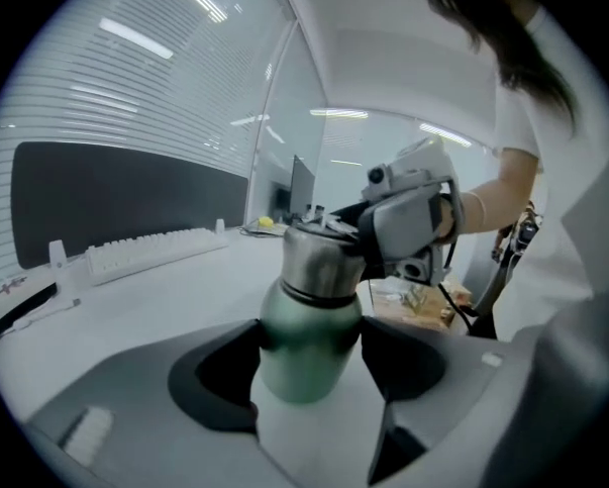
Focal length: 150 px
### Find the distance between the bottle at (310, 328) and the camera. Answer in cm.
Approx. 8.2 centimeters.

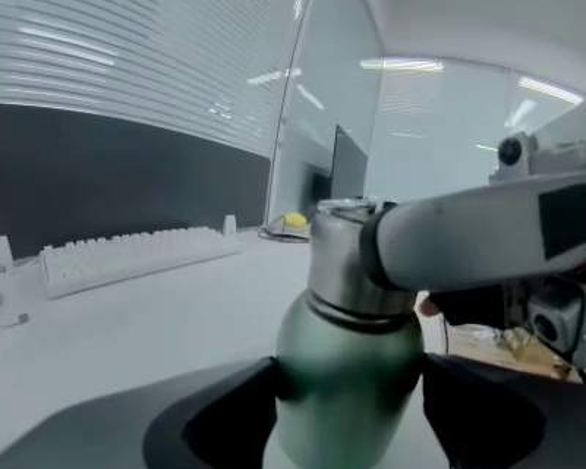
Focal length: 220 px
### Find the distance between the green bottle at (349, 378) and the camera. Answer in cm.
Approx. 7.7 centimeters.

